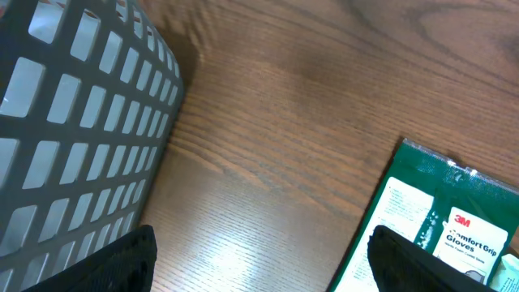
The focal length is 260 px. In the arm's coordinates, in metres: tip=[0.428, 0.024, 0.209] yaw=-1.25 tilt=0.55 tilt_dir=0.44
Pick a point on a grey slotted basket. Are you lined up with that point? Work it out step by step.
Grey slotted basket: at (92, 88)
Going straight down, the gripper lands at: (273, 191)
Offset right in the image ~ -0.103 m
Offset up in the image ~ 0.072 m
Image right, in the arm's axes = (cos(yaw), sin(yaw)) = (cos(-1.25), sin(-1.25)) = (0.315, -0.949)
Image up, in the arm's axes = (-sin(yaw), cos(yaw)) = (0.949, 0.315)
Move = offset right * image right + offset up * image up = -0.103 * (0.315, -0.949) + 0.072 * (0.949, 0.315) = (0.036, 0.120) m
Goal = tip + move = (0.428, 0.024) + (0.036, 0.120) = (0.464, 0.144) m
Length of the move = sqrt(0.036**2 + 0.120**2) = 0.125 m
Lined up (within 0.02 m)? 0.125 >= 0.02, so no
